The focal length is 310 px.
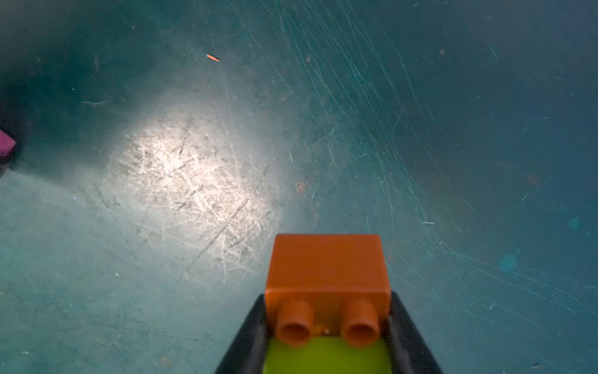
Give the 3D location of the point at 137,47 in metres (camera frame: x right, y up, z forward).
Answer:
(-0.076, 0.062, 0.146)

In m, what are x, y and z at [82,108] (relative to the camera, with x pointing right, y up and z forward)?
(-0.106, 0.037, 0.156)

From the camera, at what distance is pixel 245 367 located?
0.070 m

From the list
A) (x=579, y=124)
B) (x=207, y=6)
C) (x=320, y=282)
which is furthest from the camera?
(x=579, y=124)

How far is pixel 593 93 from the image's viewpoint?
15.6 cm

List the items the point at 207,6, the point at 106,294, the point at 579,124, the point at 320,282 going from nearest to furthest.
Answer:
the point at 320,282, the point at 207,6, the point at 579,124, the point at 106,294

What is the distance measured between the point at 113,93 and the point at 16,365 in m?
0.179

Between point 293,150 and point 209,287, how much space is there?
95 mm

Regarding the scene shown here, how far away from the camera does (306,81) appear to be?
0.153 metres

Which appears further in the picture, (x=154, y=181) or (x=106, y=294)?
(x=106, y=294)

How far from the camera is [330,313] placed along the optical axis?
8.3 centimetres

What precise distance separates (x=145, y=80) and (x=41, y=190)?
81 mm

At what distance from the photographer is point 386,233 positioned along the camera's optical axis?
0.186m

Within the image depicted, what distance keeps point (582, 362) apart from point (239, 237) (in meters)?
0.265

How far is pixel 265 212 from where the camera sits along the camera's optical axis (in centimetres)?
17.9

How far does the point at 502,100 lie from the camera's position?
0.157 meters

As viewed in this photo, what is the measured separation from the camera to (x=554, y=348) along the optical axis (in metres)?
0.224

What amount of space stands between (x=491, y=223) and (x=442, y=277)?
0.143 feet

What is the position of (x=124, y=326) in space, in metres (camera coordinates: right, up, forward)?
(-0.106, -0.078, 0.207)

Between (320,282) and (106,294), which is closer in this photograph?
(320,282)

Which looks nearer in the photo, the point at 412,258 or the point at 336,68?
the point at 336,68

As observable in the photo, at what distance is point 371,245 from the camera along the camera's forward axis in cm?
8.9

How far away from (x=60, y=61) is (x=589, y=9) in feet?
0.861
